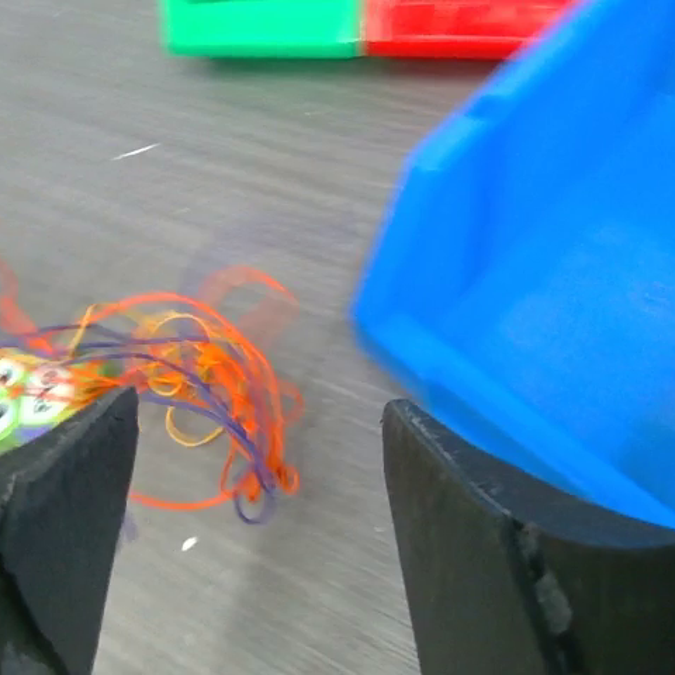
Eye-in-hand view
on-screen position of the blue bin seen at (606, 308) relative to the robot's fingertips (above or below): above
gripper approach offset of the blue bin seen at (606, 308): 10.2 cm
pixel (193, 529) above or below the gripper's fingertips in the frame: below
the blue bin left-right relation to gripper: right
